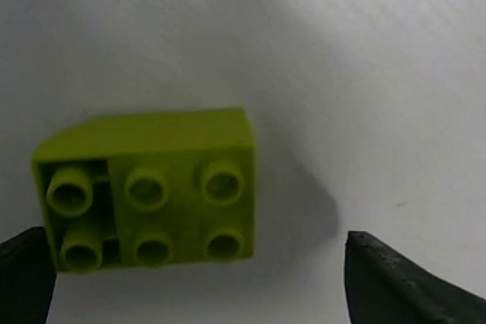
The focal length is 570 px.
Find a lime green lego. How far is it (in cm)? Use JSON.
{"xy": [138, 191], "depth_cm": 12.3}
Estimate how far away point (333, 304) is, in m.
0.175
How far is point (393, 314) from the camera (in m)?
0.105
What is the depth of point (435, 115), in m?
0.144
